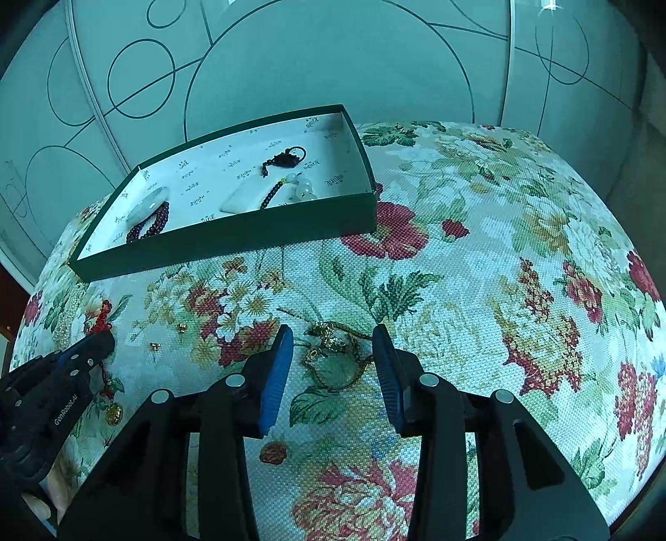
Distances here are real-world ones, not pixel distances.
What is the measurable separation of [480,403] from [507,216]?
0.172 metres

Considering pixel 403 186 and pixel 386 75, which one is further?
pixel 386 75

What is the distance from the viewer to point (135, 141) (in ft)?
1.058

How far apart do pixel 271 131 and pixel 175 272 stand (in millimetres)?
223

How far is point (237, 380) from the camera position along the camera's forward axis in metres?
0.076

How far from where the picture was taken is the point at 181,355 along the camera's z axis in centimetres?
13.7

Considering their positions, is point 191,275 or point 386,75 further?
point 386,75

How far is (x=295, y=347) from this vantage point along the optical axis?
135 millimetres

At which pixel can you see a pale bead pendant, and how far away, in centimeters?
(302, 187), 20.8 centimeters

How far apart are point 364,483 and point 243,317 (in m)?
0.117

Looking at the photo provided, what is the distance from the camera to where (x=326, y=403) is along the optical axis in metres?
0.114

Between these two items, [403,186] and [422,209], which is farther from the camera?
[403,186]

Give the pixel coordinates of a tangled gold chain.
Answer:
(333, 354)

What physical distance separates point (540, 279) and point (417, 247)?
0.316 ft

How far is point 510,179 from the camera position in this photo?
0.679 feet

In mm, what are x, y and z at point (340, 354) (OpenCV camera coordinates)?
(4, 45, 129)

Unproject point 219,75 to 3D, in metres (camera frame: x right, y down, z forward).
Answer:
(-0.168, -0.285, 0.273)

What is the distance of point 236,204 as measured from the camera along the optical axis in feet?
0.720

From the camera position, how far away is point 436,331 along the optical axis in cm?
13.0
